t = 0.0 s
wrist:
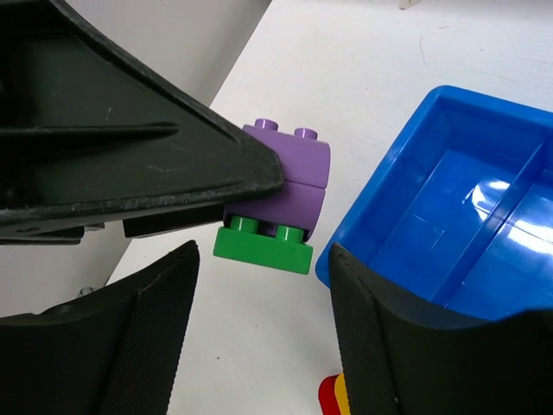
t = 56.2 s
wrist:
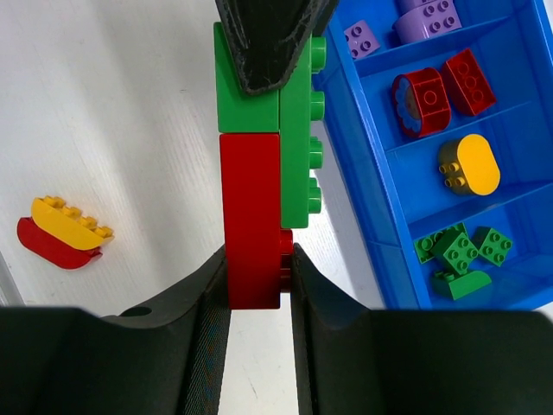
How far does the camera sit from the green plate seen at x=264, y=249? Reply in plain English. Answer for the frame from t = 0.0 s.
The image puts the green plate seen at x=264, y=249 at a depth of 11.0 cm.
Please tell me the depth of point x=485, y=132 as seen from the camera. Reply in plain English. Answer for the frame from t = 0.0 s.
Measured from the camera, point x=485, y=132 is 29.2 cm away.
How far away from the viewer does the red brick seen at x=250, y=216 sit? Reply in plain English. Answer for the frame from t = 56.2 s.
The camera depth at the red brick seen at x=250, y=216 is 11.2 cm.
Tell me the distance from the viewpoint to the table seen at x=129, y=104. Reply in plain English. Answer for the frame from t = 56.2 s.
The camera depth at the table seen at x=129, y=104 is 31.3 cm.
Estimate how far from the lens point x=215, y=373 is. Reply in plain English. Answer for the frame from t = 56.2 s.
Point x=215, y=373 appears at a camera distance of 10.4 cm.
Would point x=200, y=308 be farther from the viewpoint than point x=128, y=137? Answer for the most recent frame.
no
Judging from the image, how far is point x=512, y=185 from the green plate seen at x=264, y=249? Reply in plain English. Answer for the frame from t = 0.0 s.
The green plate seen at x=264, y=249 lies at a distance from point x=512, y=185 of about 24.1 cm.
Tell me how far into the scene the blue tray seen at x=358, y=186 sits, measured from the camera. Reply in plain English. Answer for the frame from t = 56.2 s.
The distance from the camera to the blue tray seen at x=358, y=186 is 32.9 cm.
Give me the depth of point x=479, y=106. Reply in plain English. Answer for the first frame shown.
The camera depth at point x=479, y=106 is 26.3 cm.
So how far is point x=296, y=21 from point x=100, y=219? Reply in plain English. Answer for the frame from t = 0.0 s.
The straight-line distance between point x=296, y=21 and point x=100, y=219 is 55.2 cm.
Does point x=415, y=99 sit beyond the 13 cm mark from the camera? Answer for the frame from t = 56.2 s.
yes
